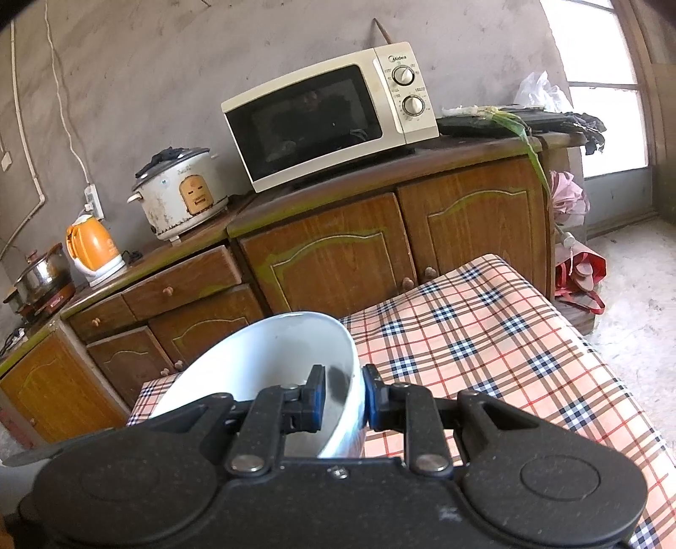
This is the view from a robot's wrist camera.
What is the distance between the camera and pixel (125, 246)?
approximately 118.3 centimeters
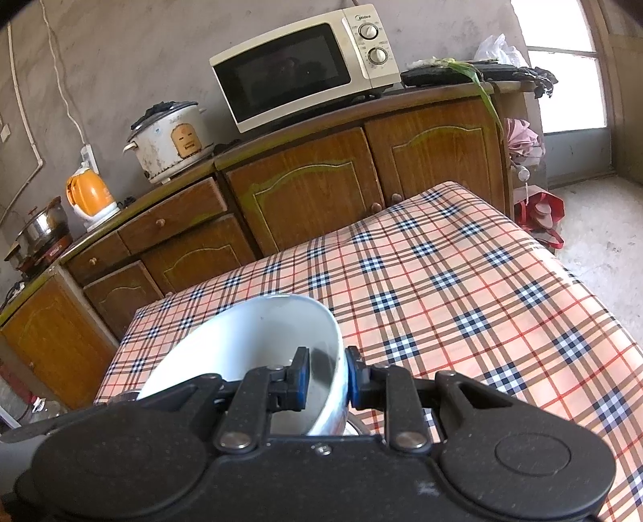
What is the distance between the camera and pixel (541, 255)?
approximately 37.9 centimeters
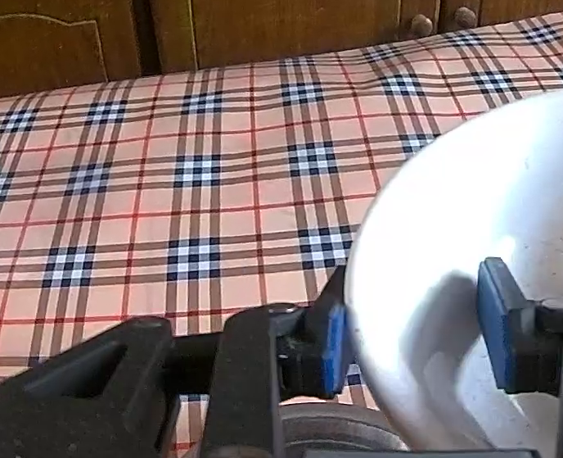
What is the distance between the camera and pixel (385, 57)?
approximately 65.3 centimeters
